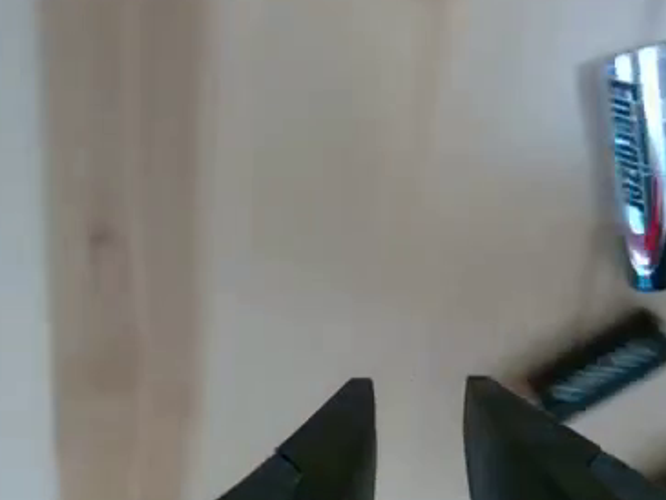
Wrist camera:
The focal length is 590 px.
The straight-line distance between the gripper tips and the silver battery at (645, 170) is 7.1 cm.
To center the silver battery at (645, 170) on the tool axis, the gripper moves 5.1 cm to the right and 3.9 cm up.
